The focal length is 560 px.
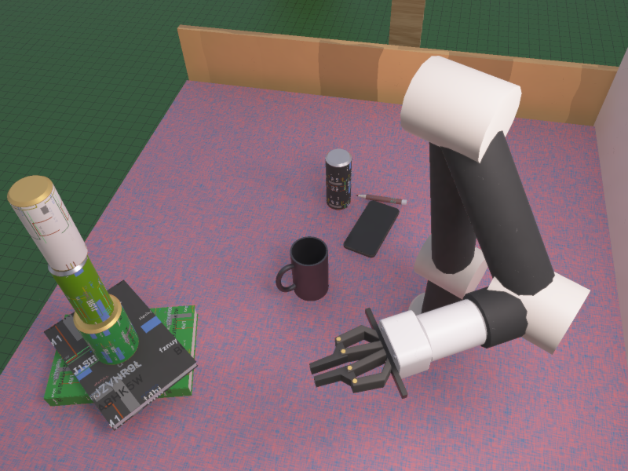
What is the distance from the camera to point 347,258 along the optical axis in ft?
3.707

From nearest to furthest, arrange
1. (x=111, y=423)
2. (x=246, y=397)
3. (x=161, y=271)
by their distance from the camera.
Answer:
(x=111, y=423), (x=246, y=397), (x=161, y=271)

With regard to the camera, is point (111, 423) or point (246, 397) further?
point (246, 397)

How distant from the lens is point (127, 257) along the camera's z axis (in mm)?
1150

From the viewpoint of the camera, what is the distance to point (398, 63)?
1.397m

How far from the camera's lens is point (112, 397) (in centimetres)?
90.5

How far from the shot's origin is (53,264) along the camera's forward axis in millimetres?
752

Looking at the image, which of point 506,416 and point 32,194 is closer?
point 32,194

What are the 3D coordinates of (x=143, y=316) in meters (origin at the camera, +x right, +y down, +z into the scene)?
(-0.303, 0.144, 1.002)

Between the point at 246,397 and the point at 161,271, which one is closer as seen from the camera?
the point at 246,397

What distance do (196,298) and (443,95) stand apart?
692mm

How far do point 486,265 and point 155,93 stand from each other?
2.127 meters

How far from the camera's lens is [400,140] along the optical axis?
135.7cm

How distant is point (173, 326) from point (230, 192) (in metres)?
0.369

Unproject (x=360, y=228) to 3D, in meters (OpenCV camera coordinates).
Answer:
(0.097, -0.015, 1.170)

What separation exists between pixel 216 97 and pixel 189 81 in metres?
0.113

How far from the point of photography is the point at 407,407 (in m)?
0.928

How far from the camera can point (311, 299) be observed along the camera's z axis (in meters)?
1.063

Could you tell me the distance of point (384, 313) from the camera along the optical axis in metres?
1.044

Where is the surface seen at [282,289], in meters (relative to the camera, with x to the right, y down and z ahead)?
(-0.058, 0.099, 1.035)

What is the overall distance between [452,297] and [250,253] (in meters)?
0.431

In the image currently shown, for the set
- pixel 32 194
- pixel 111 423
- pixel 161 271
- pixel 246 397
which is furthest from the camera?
pixel 161 271

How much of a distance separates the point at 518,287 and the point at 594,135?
0.923 metres
